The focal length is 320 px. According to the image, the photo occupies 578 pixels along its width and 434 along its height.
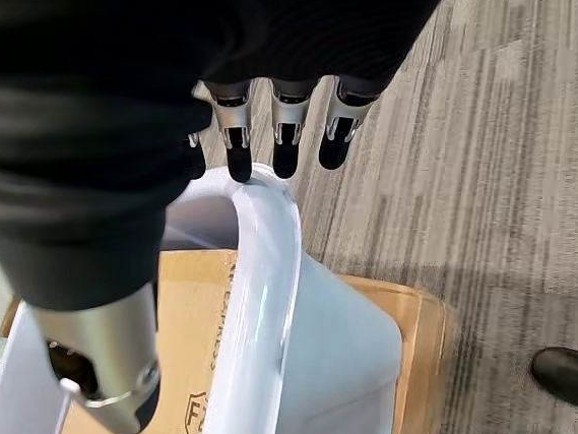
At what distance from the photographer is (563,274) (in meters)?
0.502

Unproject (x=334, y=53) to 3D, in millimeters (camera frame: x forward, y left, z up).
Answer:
(75, -10, 37)

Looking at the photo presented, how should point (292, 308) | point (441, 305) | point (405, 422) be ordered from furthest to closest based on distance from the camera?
point (441, 305), point (405, 422), point (292, 308)

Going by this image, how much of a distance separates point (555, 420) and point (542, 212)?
301mm

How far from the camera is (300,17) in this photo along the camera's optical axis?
2.49 inches

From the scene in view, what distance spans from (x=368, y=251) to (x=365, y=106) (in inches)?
22.02

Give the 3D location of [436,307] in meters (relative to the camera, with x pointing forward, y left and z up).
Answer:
(0.453, -0.201, -0.125)

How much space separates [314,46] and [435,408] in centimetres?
53.7

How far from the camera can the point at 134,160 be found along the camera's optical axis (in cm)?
5.1

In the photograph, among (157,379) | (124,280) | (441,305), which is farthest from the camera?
(441,305)

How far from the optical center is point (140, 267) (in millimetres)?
61

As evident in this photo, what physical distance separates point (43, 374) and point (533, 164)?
0.780 m

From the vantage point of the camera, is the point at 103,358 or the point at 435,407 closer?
the point at 103,358

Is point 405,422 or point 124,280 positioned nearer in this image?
point 124,280

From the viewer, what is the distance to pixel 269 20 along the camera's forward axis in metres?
0.061

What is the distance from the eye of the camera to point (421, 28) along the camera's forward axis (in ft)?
0.248

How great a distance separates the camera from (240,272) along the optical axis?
15.3 centimetres

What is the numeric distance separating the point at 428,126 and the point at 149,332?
0.735 metres

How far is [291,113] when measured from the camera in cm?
14.8

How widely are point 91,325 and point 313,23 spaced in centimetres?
7.4

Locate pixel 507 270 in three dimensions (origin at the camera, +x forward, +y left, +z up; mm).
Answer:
(538, -348, -87)

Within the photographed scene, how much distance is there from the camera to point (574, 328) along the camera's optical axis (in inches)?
18.69

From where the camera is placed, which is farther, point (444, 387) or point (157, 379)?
point (444, 387)
